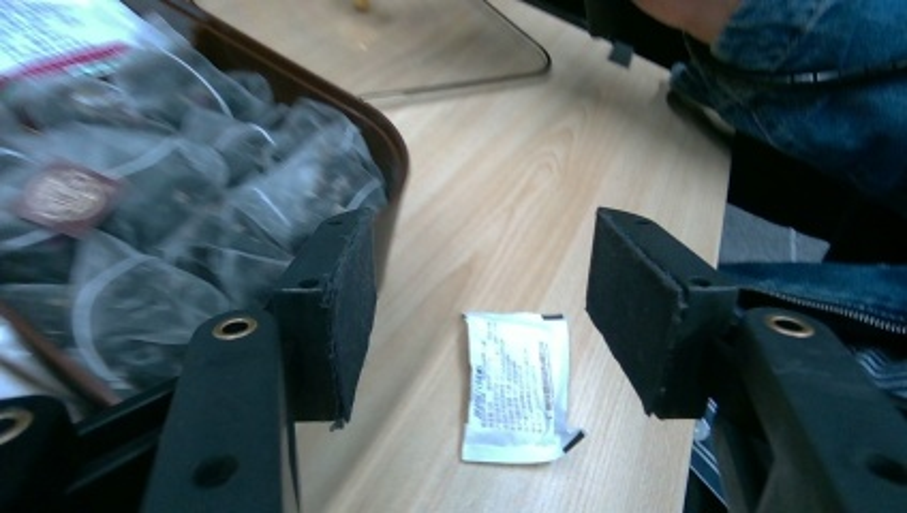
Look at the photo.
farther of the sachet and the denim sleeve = denim sleeve
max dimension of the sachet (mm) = 66
